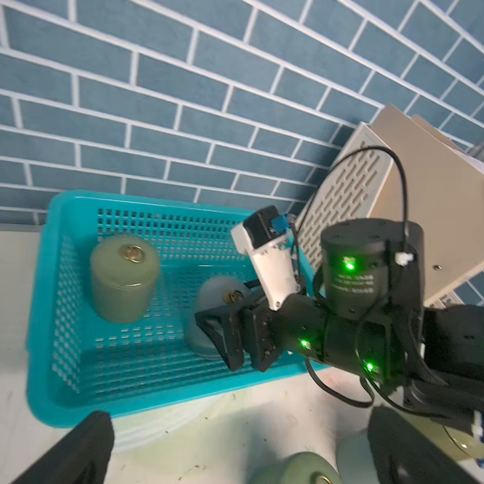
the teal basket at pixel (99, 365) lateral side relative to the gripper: left
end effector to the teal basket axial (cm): 17.8
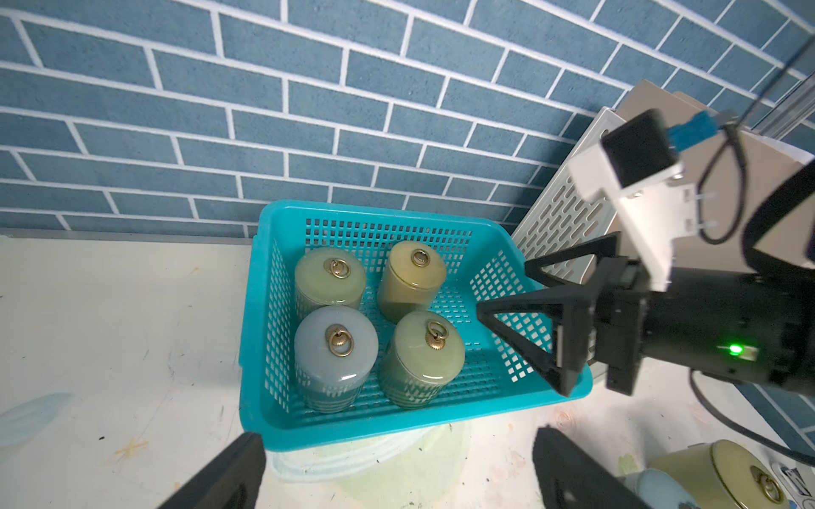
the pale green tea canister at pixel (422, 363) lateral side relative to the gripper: right
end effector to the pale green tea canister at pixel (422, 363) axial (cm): 15.4
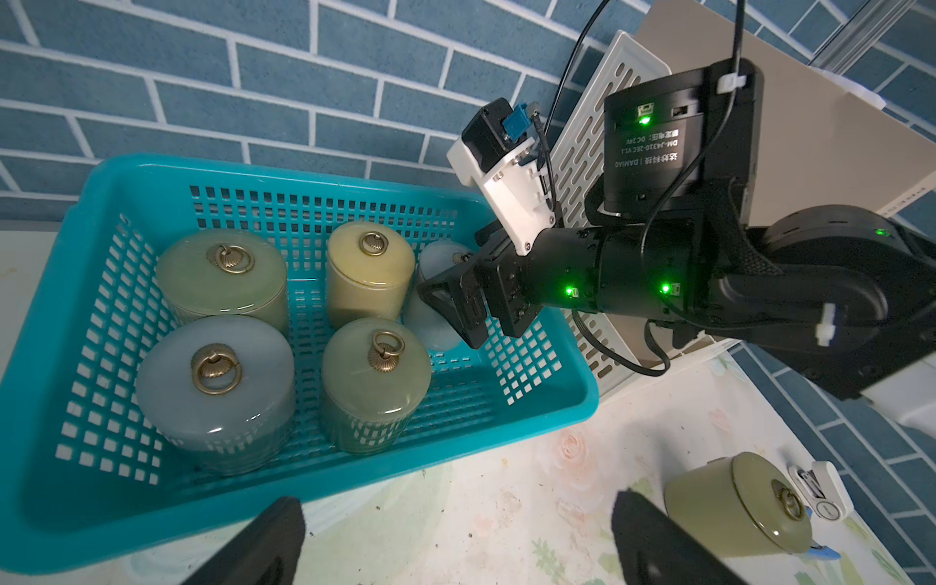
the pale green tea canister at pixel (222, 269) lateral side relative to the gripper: left
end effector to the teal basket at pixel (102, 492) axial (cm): 5.2
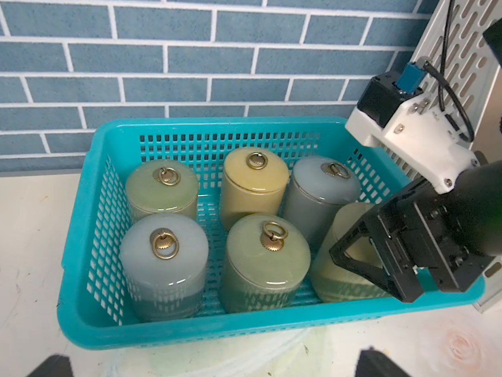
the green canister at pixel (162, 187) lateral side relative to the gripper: left
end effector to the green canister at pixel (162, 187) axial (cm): 22.4
